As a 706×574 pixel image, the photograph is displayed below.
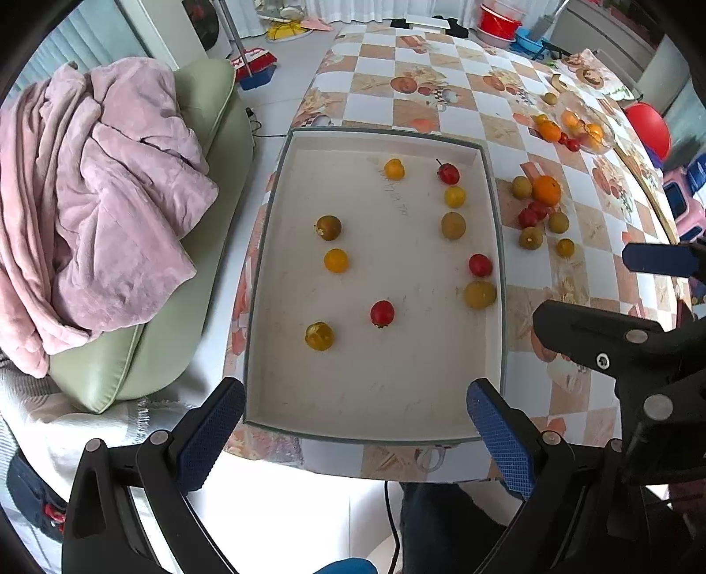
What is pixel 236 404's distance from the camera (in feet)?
0.32

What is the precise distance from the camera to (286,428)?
0.20 metres

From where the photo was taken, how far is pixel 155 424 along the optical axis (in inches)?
18.22

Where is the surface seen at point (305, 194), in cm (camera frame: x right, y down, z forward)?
(-5.2, -11.0, 26.2)

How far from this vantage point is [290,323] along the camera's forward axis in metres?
0.24

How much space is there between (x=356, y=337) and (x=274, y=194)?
15.1cm

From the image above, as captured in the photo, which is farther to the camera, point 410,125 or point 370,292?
point 410,125

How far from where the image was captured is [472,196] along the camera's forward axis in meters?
0.26

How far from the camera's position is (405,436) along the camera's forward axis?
0.20 m

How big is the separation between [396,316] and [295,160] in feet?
0.67

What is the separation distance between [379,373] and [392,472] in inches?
3.80

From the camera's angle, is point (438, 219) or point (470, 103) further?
point (470, 103)

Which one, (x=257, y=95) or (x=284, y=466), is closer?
(x=284, y=466)

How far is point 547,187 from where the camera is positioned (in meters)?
0.23

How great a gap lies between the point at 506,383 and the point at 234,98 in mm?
921

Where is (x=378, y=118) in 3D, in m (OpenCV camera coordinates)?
(0.030, -0.236, 0.294)

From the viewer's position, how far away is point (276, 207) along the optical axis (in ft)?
0.79

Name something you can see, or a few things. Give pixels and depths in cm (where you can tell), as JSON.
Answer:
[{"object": "green sofa cushion", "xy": [146, 353], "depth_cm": 47.4}, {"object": "pink blanket", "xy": [88, 186]}, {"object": "white tray", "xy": [481, 146]}]
